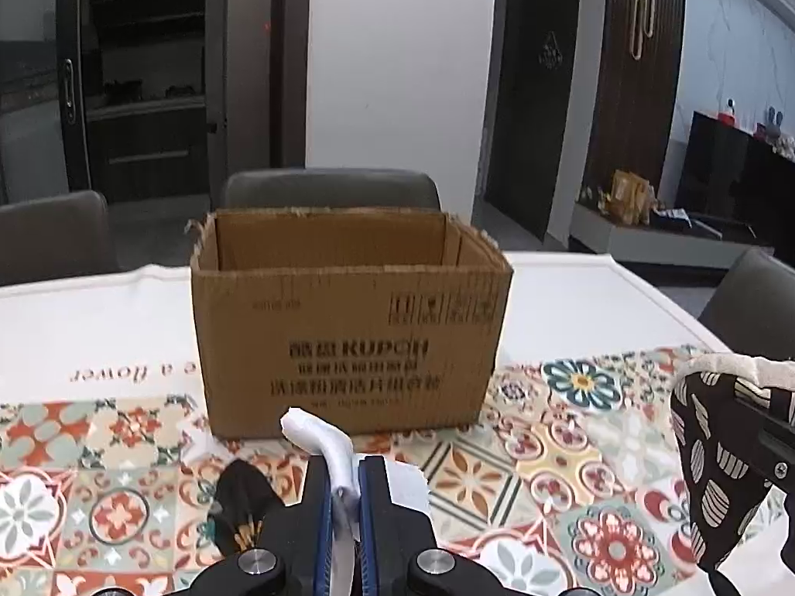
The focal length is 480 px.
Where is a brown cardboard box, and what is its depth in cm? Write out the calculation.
Position in the image: (364, 320)
Edge pixels: (196, 324), (502, 319)
Size in the image = √((502 − 196)² + (324 − 319)²) = 306 px
Physical size ≈ 22.4 cm
Depth = focal length × physical size / size in the image = 480 × 22.4 / 306 = 35.1 cm
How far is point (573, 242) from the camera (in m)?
2.565
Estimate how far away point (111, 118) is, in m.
2.760
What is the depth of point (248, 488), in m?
0.336
